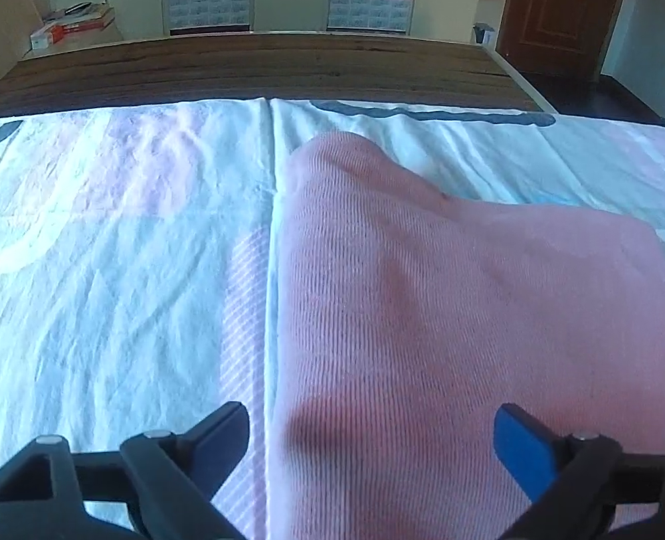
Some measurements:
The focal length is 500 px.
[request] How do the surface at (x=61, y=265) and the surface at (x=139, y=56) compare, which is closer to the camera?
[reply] surface at (x=61, y=265)
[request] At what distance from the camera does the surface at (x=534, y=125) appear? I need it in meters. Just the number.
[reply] 0.45
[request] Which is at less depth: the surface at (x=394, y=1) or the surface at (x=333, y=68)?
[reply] surface at (x=333, y=68)
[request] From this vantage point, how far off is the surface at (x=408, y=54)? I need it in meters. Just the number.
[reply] 1.62
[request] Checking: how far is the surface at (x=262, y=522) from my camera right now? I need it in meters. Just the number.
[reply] 0.18
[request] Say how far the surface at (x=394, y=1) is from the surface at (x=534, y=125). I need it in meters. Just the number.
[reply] 2.06
